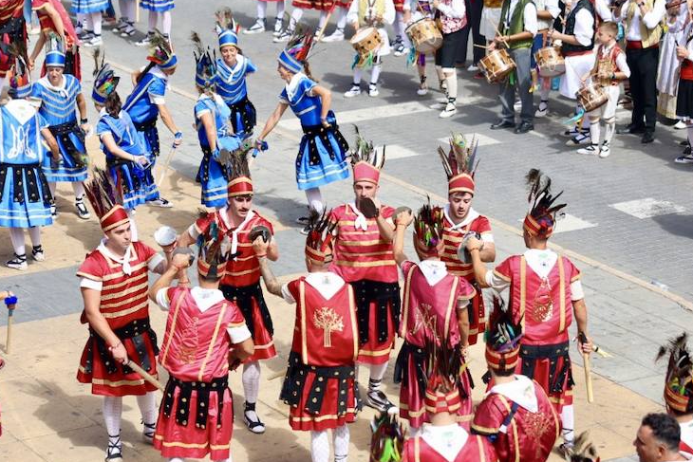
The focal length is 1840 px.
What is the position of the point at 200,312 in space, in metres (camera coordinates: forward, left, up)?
(11.02, 0.88, -0.49)

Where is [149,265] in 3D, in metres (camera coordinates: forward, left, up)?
(12.08, 1.30, -0.23)

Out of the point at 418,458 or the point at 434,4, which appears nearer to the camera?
the point at 418,458

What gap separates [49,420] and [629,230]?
6.36 m

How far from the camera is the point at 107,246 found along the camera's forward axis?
1177 cm

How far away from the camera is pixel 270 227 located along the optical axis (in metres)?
12.6

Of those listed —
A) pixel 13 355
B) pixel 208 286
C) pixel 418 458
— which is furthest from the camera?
pixel 13 355

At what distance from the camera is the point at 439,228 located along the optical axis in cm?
1241

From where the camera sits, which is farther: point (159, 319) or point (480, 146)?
point (480, 146)

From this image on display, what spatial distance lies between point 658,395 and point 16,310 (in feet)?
17.4

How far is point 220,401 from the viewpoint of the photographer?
1116 centimetres

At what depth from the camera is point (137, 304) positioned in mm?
12004

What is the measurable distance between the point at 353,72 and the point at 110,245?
10.3 m

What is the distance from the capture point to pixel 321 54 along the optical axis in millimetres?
23199

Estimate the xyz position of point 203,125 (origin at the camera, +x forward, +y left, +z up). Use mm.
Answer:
(16023, 1247, 920)

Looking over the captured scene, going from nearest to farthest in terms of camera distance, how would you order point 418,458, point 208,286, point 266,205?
1. point 418,458
2. point 208,286
3. point 266,205

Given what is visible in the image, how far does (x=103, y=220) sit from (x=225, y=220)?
955mm

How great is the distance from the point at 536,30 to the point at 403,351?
7.91 m

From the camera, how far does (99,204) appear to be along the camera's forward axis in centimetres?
1211

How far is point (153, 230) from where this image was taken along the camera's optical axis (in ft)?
55.9

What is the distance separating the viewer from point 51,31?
1932cm

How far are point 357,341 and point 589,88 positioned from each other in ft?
24.6

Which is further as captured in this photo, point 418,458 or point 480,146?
point 480,146
